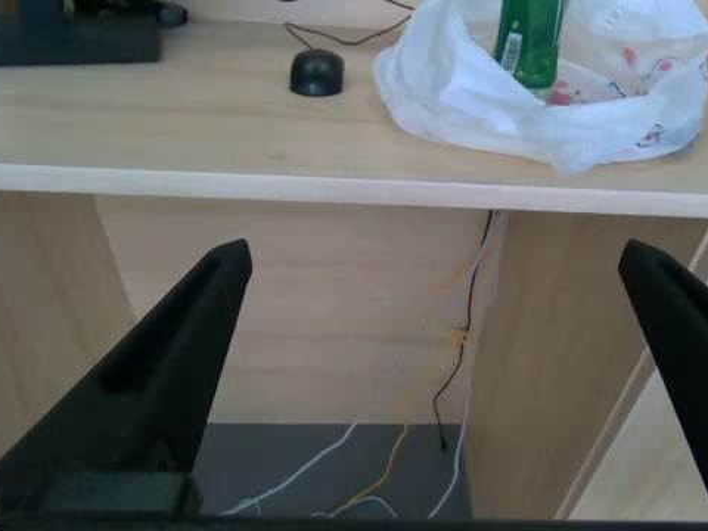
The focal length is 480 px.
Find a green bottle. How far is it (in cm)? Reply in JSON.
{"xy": [530, 21], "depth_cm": 42.3}
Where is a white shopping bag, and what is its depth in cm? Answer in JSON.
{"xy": [621, 115], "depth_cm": 31.9}
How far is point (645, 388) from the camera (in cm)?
44.6
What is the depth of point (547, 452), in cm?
65.6
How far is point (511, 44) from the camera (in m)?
0.431
